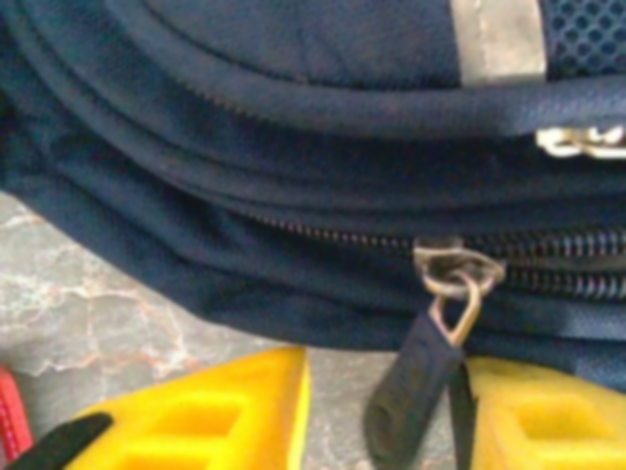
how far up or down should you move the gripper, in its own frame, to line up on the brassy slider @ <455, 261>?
Up 3cm.
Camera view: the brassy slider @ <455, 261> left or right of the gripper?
Right.
